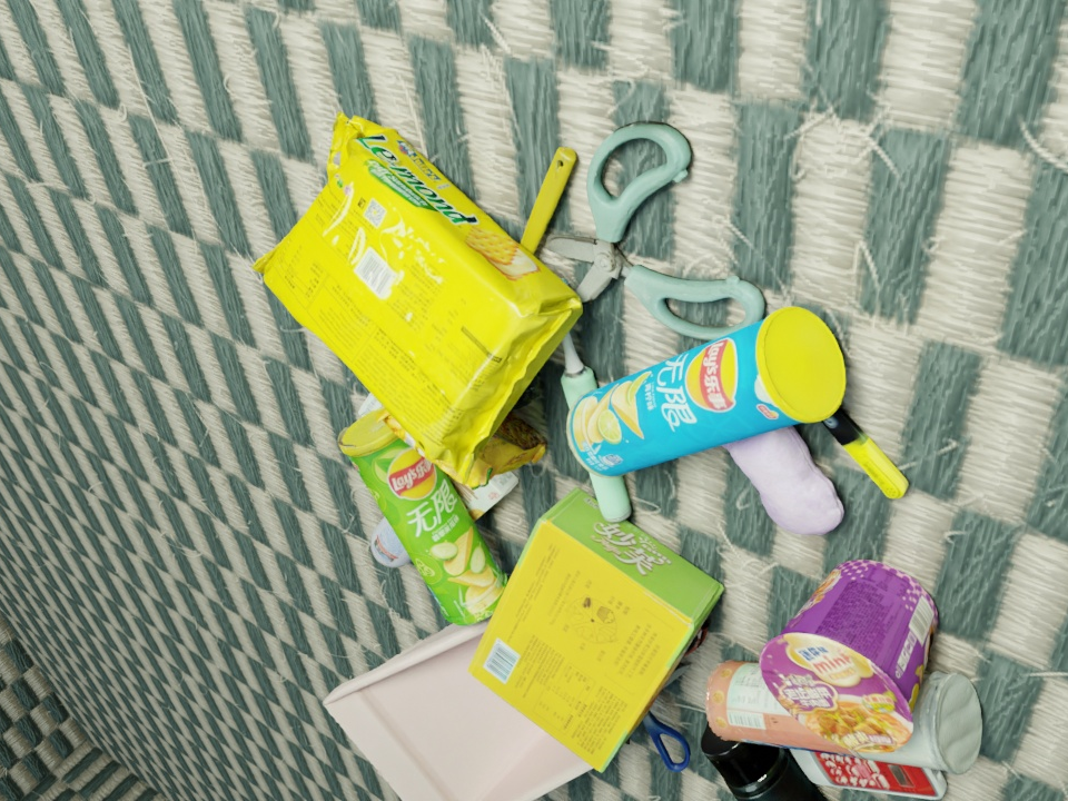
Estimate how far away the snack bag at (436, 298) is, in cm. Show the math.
Opposite edges: (565, 150), (403, 437)
Physical size across the line of sight ≈ 23.8 cm
Apparent size = sqrt((565 - 403)^2 + (437 - 150)^2) = 330 px
Focal length ≈ 1020 px
Distance = focal length * physical size / apparent size = 1020 * 23.8 / 330 = 73.6 cm
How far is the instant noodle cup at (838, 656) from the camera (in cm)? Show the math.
Opposite edges: (850, 560), (850, 753)
Physical size across the line of sight ≈ 13.7 cm
Apparent size = 753 - 560 = 193 px
Distance = focal length * physical size / apparent size = 1020 * 13.7 / 193 = 72.4 cm
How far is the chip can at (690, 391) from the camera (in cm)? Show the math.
Opposite edges: (567, 428), (843, 353)
Physical size across the line of sight ≈ 19.3 cm
Apparent size = sqrt((843 - 567)^2 + (428 - 353)^2) = 286 px
Distance = focal length * physical size / apparent size = 1020 * 19.3 / 286 = 68.8 cm
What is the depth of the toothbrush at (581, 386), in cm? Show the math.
Opposite edges: (565, 334), (616, 522)
Physical size across the line of sight ≈ 15.3 cm
Apparent size = sqrt((616 - 565)^2 + (522 - 334)^2) = 195 px
Distance = focal length * physical size / apparent size = 1020 * 15.3 / 195 = 80.0 cm
